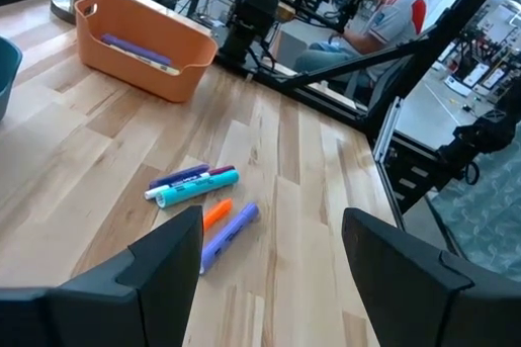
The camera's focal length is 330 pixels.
Input: Should the purple marker at [216, 247] go left or right, in this view, to end up in line with the gripper?
(A) right
(B) left
Output: A
Input: Straight-line check: does the teal marker at [173, 195] lie within 600 millimeters of the fingertips?
(A) Yes
(B) No
Output: A
Input: down or up in the image to bring the gripper closer to the purple marker at [216, 247]?
(A) up
(B) down
Output: B
